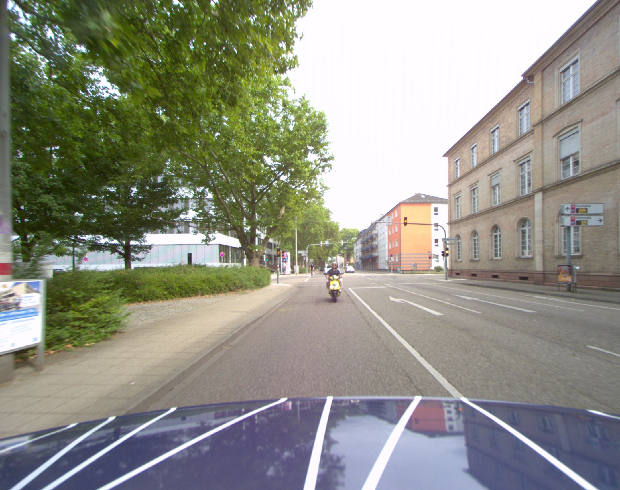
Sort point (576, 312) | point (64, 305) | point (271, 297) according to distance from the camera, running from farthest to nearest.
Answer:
point (271, 297), point (576, 312), point (64, 305)

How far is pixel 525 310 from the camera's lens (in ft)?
25.9

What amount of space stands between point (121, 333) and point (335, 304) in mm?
7330

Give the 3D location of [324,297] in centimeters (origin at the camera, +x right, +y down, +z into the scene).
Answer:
(82, 275, 1329)

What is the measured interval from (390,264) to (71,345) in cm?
5168

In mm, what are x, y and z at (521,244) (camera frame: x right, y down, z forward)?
(14939, -61, 17228)

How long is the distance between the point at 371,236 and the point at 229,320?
66.6m

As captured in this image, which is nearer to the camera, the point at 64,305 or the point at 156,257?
the point at 64,305

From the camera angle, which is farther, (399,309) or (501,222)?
(501,222)

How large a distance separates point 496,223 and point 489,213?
1.27m

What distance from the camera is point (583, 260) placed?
482 inches

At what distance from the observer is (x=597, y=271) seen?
1154 cm

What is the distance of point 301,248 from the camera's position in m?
58.5

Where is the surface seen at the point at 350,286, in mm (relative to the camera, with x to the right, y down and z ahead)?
(3180, 3219, 19579)

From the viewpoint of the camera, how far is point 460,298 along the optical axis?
36.3ft

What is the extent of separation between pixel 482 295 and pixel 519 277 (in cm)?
814

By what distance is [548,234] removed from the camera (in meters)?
14.5

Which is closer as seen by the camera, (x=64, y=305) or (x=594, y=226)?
(x=64, y=305)

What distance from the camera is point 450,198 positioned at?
2765cm

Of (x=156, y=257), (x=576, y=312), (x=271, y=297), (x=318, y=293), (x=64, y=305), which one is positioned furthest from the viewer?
(x=156, y=257)

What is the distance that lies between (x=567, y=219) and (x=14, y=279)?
80.2 feet

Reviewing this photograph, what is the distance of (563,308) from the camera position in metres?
8.32

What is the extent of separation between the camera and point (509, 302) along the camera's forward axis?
31.3ft
